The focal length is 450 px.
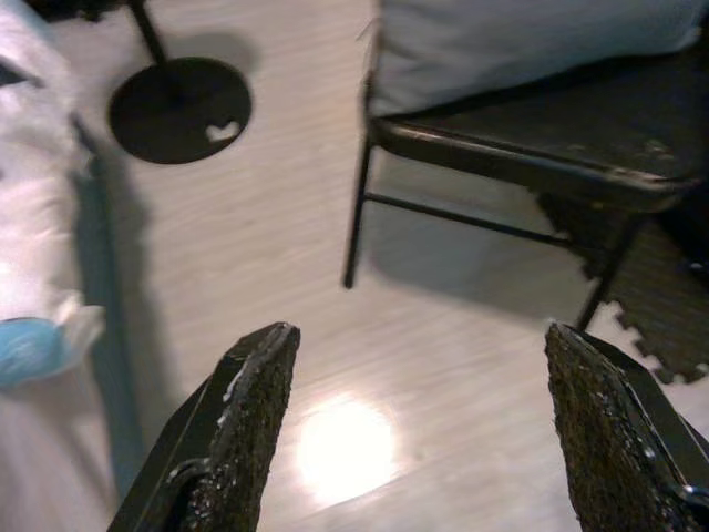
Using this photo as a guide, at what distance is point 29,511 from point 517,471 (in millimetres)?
621

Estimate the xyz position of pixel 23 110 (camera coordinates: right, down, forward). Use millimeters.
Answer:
(-340, -160, 454)

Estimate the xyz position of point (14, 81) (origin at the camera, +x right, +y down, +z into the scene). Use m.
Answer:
(-0.360, -0.195, 0.469)

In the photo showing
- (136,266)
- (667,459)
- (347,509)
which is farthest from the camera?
(136,266)

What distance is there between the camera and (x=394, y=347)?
31.12 inches

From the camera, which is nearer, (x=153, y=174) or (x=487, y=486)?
(x=487, y=486)

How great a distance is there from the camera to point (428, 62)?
1.436 ft

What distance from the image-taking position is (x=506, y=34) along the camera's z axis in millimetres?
422

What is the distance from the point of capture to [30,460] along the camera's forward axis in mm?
358

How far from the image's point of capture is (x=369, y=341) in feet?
2.60

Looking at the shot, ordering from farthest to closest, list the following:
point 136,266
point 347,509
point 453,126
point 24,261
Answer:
point 136,266, point 347,509, point 453,126, point 24,261

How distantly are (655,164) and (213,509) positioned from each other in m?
0.53

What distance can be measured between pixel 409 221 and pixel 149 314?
0.52 metres

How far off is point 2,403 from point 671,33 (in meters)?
0.74

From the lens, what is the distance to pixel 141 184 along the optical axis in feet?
3.00

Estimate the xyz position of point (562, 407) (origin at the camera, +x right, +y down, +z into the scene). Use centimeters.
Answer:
(4.6, 3.1, 9.9)

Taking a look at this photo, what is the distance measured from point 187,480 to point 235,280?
79.8 cm

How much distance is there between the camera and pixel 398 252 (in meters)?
0.87

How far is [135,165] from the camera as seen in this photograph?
932 millimetres

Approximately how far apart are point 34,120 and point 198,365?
17.99 inches

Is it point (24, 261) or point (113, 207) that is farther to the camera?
point (113, 207)

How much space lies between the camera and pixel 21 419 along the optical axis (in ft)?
1.19

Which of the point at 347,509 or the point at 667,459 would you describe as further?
the point at 347,509
